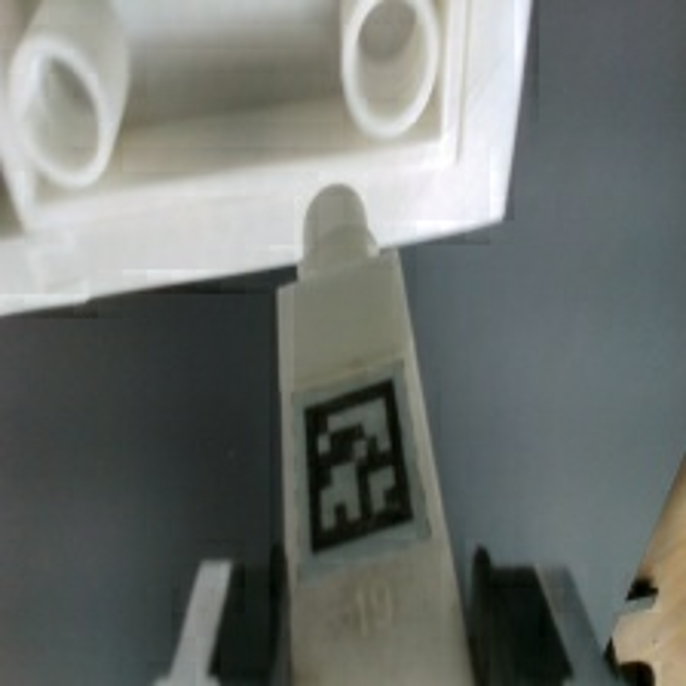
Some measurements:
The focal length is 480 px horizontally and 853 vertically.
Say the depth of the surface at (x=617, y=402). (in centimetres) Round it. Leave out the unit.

30

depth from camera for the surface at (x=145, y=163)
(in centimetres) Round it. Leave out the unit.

19

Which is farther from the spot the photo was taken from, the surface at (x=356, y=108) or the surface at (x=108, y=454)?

surface at (x=108, y=454)

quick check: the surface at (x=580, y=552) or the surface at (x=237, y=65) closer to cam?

surface at (x=237, y=65)

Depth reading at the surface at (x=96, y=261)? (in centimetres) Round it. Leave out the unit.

20

